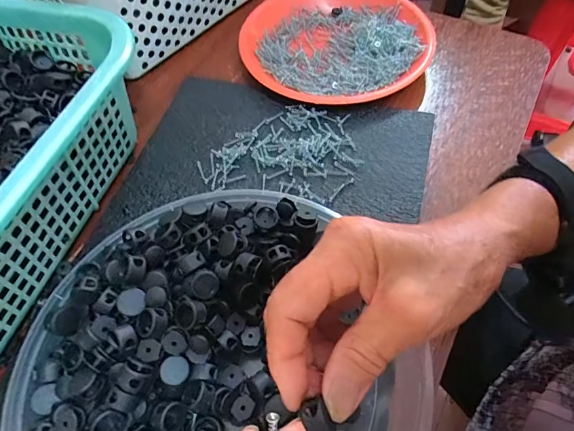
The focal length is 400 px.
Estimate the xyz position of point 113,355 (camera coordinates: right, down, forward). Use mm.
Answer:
(-98, 79, 233)

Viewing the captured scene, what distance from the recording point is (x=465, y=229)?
0.599 ft

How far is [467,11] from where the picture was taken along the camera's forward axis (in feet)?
2.393

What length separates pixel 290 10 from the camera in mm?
454

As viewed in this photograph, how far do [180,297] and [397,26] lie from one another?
351 millimetres

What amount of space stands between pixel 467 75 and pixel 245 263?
320mm

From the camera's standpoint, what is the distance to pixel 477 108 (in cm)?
38.7

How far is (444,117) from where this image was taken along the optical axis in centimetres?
38.5

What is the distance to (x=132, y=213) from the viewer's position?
0.337 metres

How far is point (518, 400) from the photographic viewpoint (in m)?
0.311

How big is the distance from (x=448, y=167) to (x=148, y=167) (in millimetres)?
265

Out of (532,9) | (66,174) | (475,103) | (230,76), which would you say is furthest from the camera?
(532,9)

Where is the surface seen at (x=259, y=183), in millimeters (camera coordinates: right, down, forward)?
(-23, -27, 345)

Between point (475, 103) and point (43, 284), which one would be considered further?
point (475, 103)

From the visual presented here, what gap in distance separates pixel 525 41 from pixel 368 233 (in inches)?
15.50

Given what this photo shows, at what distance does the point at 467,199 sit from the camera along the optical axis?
332 mm

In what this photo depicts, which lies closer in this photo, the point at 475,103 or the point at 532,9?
the point at 475,103

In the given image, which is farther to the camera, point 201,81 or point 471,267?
point 201,81

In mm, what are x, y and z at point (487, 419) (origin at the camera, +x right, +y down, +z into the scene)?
(183, 185, 350)

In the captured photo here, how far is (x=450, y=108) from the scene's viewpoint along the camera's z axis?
0.391 metres

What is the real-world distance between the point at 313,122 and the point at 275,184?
0.245ft

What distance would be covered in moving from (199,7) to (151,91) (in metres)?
0.103

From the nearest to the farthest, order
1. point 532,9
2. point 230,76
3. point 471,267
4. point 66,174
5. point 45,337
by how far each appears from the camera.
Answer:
point 471,267 < point 45,337 < point 66,174 < point 230,76 < point 532,9
